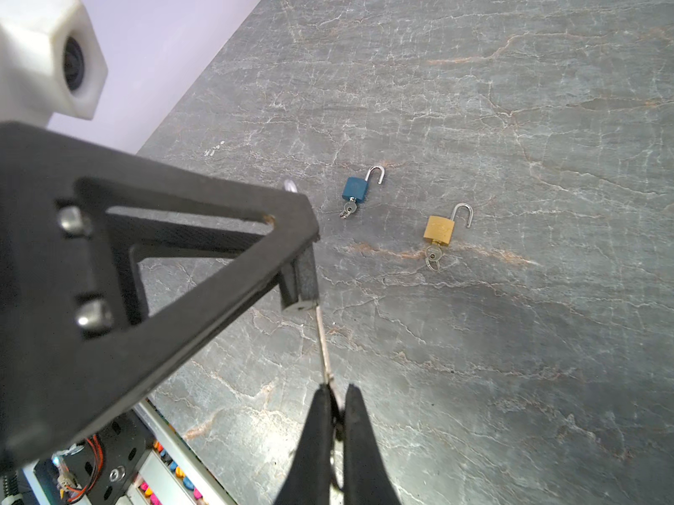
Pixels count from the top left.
(1) As seen in the photo, which lies farther from the camera: the spot at (640, 460) or the spot at (139, 128)?
Solution: The spot at (139, 128)
(2) Distance of the spot at (550, 114) from the lens, in millimeters?
Solution: Approximately 305 millimeters
(3) Which of the spot at (461, 222) and the spot at (75, 208) is at the greater distance from the camera?
Solution: The spot at (461, 222)
(4) Given the spot at (496, 35) and the spot at (20, 105), return the one farther from the camera.
Solution: The spot at (496, 35)
(5) Based on this photo, what's the distance between the spot at (461, 222) and the spot at (20, 105), in millimeters?
Solution: Approximately 306 millimeters
